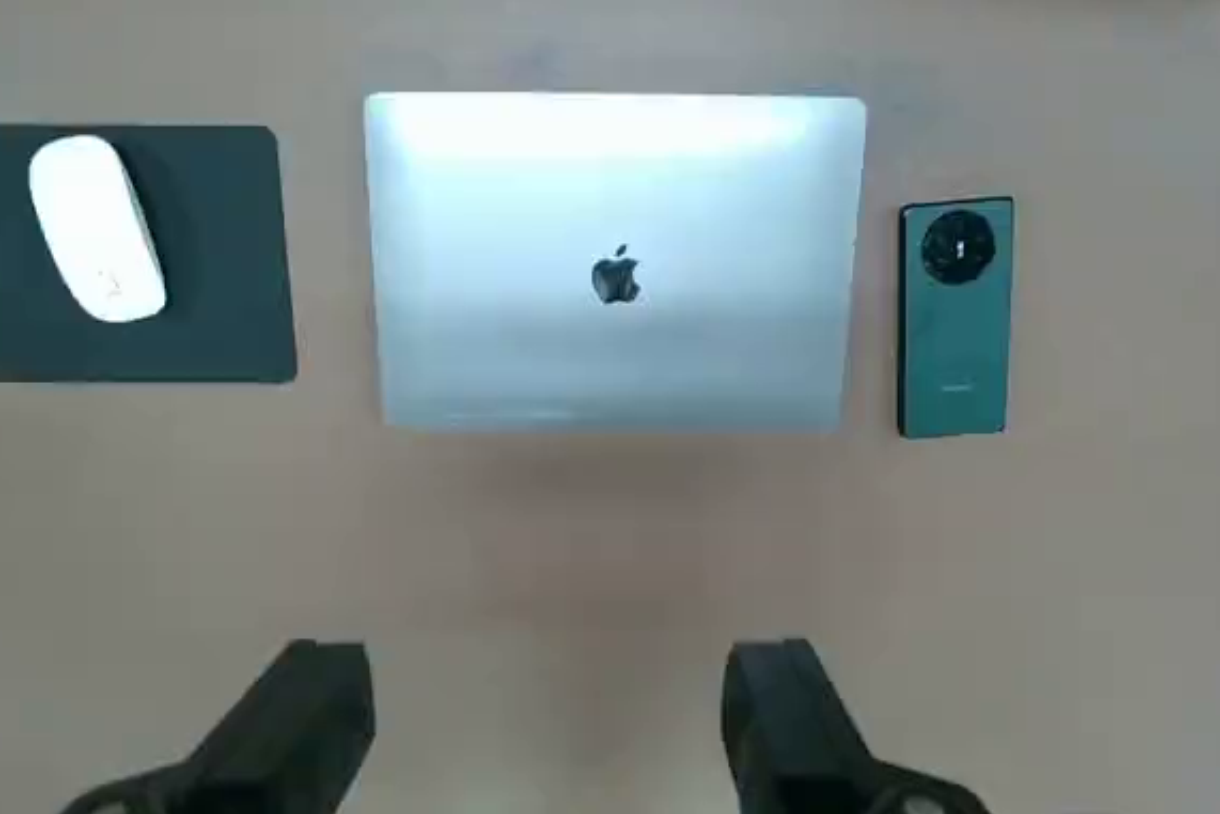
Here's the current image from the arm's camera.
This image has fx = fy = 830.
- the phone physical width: 3.0 inches.
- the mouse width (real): 2.4 inches.
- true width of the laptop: 8.4 inches.
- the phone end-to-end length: 6.2 inches.
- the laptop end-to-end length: 12.1 inches.
